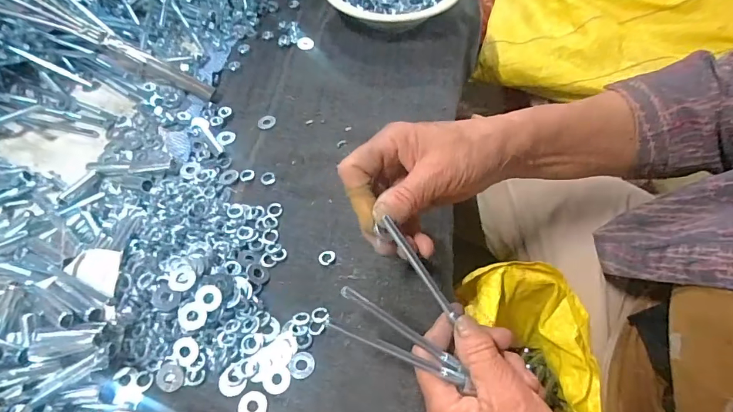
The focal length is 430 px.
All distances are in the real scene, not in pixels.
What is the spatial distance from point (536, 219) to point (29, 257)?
0.49 meters

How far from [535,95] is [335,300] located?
1.828 feet

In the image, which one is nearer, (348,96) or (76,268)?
(76,268)

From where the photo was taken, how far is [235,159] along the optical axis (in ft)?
1.35

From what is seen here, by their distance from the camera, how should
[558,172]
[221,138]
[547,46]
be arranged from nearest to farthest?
1. [558,172]
2. [221,138]
3. [547,46]

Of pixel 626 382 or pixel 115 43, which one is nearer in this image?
pixel 626 382

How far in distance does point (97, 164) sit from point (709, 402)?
498 mm

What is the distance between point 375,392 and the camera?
0.966ft

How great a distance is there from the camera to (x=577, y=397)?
0.43m

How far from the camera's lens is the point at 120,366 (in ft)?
1.00

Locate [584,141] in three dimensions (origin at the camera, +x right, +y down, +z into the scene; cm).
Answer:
(16.4, -4.9, 32.3)

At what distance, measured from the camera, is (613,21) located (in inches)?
26.82

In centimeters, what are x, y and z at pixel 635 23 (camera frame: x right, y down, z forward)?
(42.2, -28.7, 67.5)

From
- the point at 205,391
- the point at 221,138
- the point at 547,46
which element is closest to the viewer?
the point at 205,391

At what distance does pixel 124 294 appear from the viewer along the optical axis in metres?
0.30

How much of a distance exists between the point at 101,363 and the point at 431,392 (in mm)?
219

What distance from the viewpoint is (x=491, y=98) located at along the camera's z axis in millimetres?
748

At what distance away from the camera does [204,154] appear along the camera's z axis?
0.41m

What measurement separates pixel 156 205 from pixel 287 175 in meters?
0.11

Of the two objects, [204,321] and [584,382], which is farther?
[584,382]

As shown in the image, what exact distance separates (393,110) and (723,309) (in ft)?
1.03

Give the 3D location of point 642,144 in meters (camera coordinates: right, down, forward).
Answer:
(0.212, -0.047, 0.329)

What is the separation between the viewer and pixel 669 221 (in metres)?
0.33
